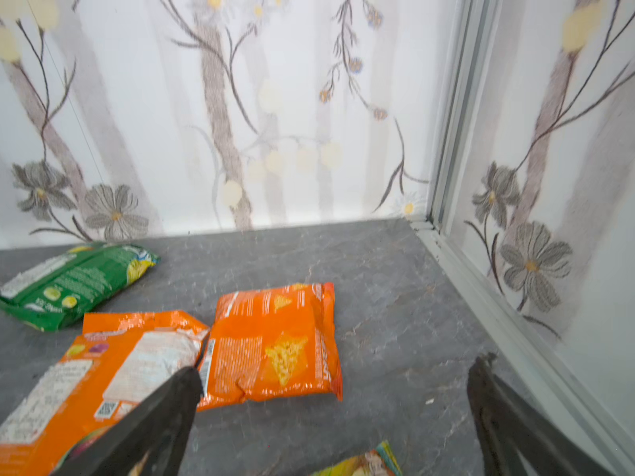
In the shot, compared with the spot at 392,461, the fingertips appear higher.
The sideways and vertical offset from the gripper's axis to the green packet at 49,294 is 314 mm left and 112 mm down.
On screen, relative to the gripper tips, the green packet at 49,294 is higher.
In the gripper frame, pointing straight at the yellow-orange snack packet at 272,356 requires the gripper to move down.
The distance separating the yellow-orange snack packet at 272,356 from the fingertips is 173 mm.
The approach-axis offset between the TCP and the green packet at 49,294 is 181 mm.
